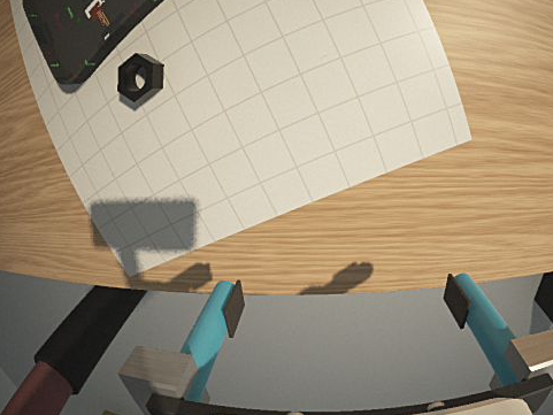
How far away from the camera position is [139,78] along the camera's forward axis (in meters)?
0.16

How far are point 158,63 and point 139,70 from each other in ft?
0.07

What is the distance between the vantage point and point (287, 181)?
17.4 centimetres

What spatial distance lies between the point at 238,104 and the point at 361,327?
4.094 feet

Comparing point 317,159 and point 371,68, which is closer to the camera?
point 371,68

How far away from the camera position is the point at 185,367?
0.07m

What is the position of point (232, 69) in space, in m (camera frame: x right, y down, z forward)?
(-0.026, -0.077, 0.153)

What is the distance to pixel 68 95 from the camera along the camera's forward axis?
6.72 inches

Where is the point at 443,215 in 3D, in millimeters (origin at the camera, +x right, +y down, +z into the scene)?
(107, 5, 169)

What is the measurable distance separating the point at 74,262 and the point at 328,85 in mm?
259

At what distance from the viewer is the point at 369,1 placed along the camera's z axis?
0.13 meters

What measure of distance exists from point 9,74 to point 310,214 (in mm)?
289

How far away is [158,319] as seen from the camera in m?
1.34

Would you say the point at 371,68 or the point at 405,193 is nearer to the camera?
the point at 371,68

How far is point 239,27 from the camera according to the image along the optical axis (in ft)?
0.47

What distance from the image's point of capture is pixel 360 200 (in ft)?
0.57
